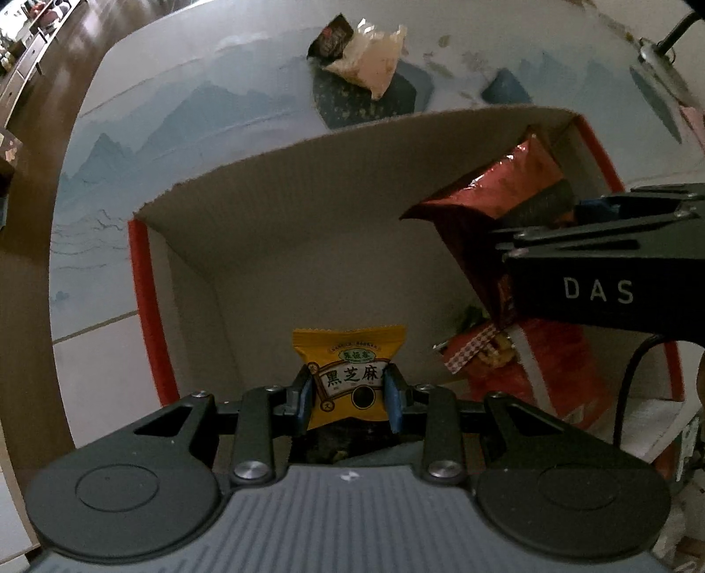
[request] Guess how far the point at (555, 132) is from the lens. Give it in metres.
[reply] 0.172
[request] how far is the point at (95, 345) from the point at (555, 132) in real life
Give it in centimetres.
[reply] 39.5
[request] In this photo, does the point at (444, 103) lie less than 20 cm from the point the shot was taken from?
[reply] No.
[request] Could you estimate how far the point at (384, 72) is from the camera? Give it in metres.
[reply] 0.257
